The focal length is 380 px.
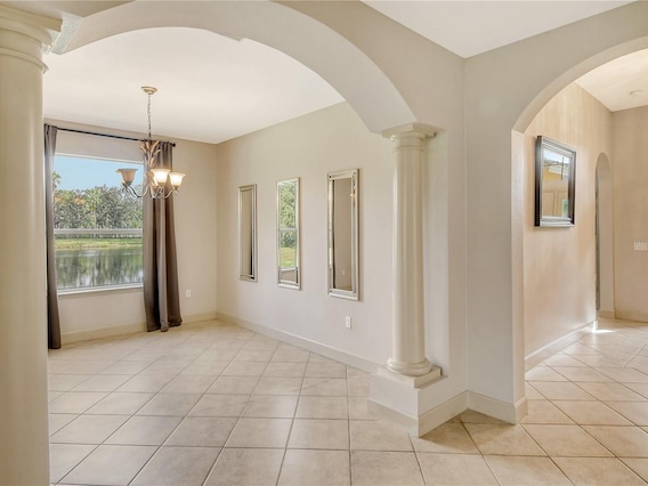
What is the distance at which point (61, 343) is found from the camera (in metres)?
4.49

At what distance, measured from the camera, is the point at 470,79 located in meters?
2.99

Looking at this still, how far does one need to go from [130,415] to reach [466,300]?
106 inches

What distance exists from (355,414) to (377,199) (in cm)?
191

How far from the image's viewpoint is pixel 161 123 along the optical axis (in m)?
4.83

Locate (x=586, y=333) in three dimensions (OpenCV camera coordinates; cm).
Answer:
(334, 116, 499)

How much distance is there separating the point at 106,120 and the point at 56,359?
9.40ft

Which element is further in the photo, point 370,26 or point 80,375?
point 80,375

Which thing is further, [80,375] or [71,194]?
[71,194]

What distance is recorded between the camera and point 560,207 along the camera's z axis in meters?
4.25

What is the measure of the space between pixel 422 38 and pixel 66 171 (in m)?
4.50

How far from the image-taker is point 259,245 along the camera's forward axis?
514 centimetres

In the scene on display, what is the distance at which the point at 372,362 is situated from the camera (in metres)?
3.74

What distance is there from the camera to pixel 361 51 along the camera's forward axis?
7.44 ft

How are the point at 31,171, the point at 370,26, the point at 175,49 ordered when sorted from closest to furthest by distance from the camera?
the point at 31,171
the point at 370,26
the point at 175,49

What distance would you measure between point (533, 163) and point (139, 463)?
4.06 m

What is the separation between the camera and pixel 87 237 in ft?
16.1

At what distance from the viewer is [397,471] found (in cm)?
219

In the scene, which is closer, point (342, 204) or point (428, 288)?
point (428, 288)

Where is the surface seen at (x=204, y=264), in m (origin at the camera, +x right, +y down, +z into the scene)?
(-1.87, 0.33, 5.89)

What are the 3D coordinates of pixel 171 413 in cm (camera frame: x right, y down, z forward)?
(-116, 130, 286)

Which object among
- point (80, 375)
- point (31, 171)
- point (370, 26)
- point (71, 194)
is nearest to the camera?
point (31, 171)

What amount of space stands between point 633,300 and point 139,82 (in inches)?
275
